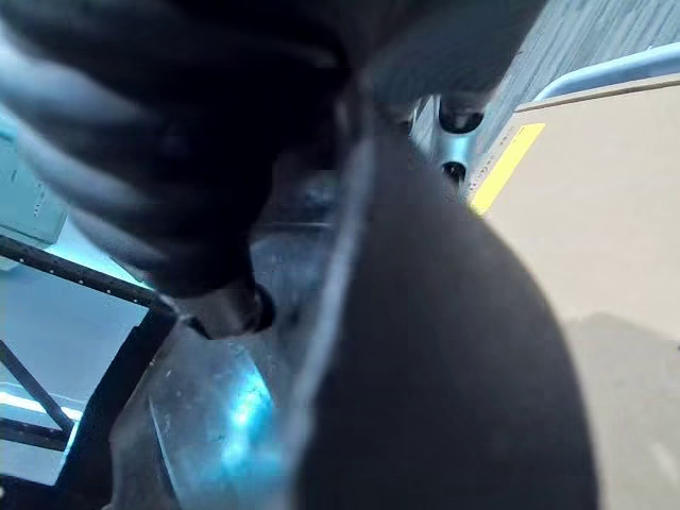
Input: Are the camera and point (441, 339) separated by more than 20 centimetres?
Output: no
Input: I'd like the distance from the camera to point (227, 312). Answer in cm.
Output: 9.4 centimetres, roughly.
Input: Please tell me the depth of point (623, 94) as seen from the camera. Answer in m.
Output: Roughly 0.262 metres from the viewpoint.
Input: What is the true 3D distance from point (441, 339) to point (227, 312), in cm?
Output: Roughly 5.7 centimetres in a straight line.
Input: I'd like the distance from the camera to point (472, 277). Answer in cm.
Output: 8.4 centimetres from the camera.
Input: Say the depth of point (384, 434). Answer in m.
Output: About 0.062 metres from the camera.
